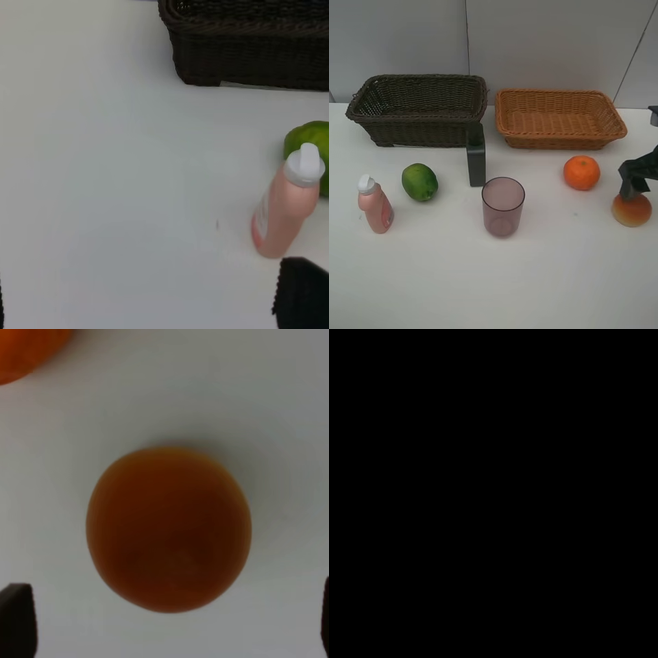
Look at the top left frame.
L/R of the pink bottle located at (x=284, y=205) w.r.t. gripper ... right
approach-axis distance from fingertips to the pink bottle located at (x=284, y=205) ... 167 millimeters
